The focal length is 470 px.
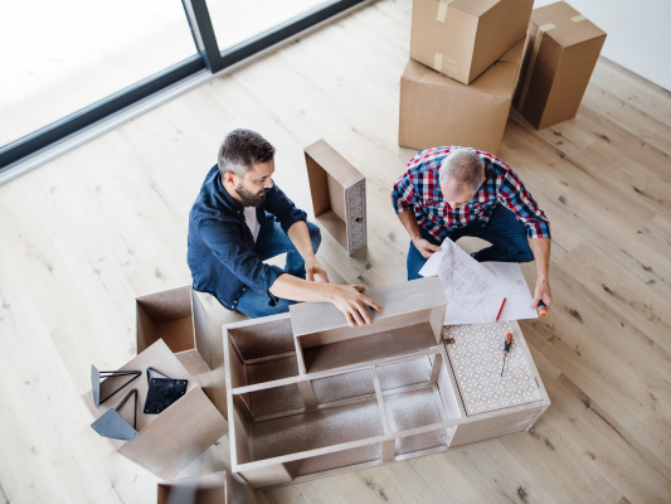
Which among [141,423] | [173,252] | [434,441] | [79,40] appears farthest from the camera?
[79,40]

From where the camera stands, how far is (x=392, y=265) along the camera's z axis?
225cm

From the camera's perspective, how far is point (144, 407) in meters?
1.53

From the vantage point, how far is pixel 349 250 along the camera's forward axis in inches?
88.7

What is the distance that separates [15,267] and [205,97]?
4.80 ft

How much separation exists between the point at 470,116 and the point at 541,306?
1.13 meters

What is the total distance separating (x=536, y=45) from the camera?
2421 millimetres

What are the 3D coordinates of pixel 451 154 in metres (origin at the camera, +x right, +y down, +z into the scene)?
(0.39, -0.33, 1.56)

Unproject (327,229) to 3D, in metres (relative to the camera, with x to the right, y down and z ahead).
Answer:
(-0.04, -0.11, 2.37)

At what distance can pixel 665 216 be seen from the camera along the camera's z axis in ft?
7.60

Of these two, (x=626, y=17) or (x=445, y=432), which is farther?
(x=626, y=17)

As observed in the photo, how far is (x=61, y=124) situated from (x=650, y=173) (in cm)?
337

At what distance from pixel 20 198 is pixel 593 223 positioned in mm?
3104

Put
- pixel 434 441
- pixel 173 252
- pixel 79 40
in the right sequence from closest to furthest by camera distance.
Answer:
pixel 434 441
pixel 173 252
pixel 79 40

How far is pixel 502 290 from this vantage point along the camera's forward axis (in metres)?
1.69

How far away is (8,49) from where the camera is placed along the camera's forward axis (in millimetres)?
2699

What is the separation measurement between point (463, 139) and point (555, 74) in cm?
57

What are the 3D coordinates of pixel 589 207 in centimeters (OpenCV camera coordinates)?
(131, -23, 238)

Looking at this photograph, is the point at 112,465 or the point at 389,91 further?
the point at 389,91

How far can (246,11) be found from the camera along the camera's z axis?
3.20m

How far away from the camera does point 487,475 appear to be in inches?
68.1

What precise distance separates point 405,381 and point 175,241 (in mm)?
1369

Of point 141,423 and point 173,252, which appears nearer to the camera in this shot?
point 141,423
